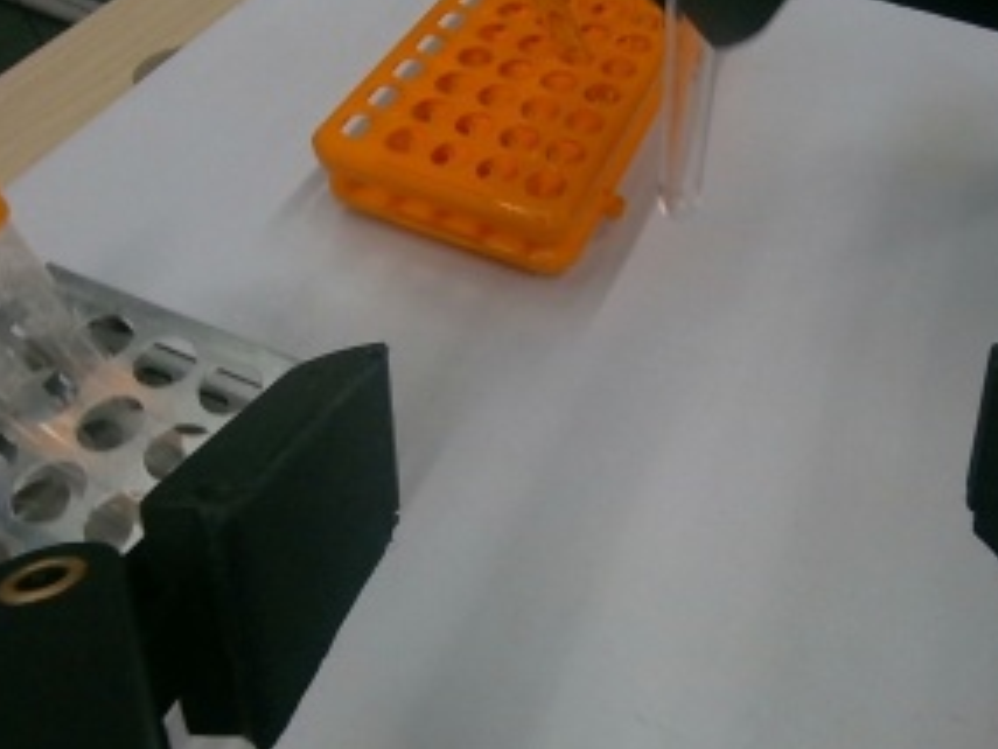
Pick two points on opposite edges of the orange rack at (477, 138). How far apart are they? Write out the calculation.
True span ≈ 14.1 cm
Edges: (430, 10), (621, 201)
Span in the image = sqrt((621 - 430)^2 + (201 - 10)^2) = 270 px
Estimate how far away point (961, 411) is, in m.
0.33
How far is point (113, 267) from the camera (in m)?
0.34
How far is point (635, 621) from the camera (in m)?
0.27
